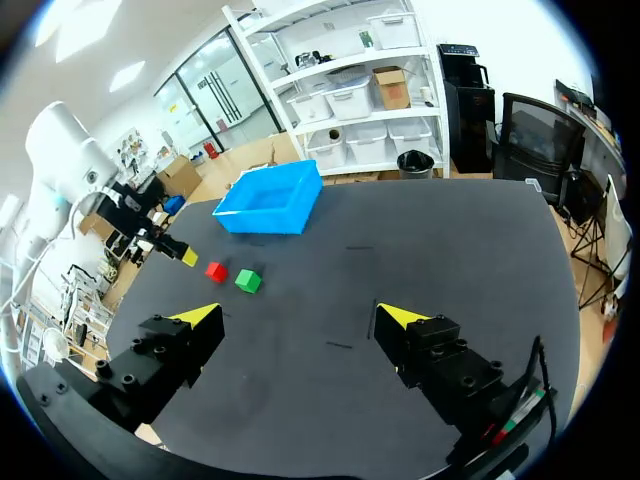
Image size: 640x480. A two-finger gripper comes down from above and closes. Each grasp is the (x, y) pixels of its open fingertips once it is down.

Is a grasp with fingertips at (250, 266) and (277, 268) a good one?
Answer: No

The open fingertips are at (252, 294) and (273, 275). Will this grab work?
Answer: No

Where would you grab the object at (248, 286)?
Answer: [[240, 292], [261, 275]]

